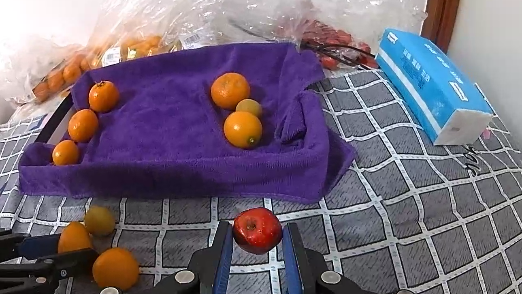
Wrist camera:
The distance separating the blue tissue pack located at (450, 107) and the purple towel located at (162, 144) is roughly 28.5 cm.
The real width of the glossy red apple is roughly 2.2 cm.
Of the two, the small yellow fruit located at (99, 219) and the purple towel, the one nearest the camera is the small yellow fruit.
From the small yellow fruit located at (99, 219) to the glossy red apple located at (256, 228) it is 14.2 cm.
